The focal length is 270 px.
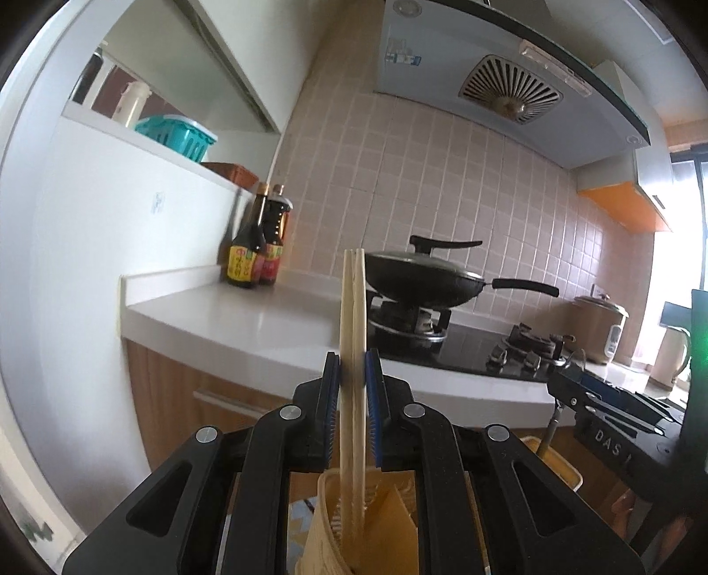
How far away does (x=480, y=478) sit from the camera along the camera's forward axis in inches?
2.31

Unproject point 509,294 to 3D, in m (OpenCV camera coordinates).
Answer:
(0.593, 0.007, 0.915)

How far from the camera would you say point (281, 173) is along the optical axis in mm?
845

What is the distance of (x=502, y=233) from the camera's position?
0.882m

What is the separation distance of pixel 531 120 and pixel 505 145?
165 mm

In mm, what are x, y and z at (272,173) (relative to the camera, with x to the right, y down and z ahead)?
(-279, -410, 839)

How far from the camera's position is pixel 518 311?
36.40 inches

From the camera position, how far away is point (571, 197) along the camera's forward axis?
860 millimetres

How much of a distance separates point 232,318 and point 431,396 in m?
0.327

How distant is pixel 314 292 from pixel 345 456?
718mm

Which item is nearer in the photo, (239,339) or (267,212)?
(239,339)

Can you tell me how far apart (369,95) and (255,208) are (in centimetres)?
61.4

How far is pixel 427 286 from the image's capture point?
51.7 cm

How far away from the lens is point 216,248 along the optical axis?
24.22 inches

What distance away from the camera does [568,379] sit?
0.145 meters

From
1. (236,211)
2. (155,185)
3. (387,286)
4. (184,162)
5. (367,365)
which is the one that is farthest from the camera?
(236,211)

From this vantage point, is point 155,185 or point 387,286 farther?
point 387,286
